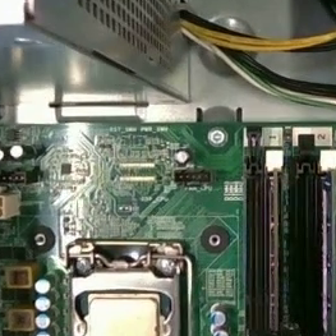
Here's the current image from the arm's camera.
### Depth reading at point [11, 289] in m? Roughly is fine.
about 0.23m

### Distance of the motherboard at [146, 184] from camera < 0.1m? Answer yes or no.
no

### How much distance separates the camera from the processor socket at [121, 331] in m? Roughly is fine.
about 0.22m

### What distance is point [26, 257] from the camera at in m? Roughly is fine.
about 0.23m

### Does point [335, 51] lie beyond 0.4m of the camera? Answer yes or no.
no

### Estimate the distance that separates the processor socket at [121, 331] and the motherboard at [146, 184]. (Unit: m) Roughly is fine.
about 0.06m

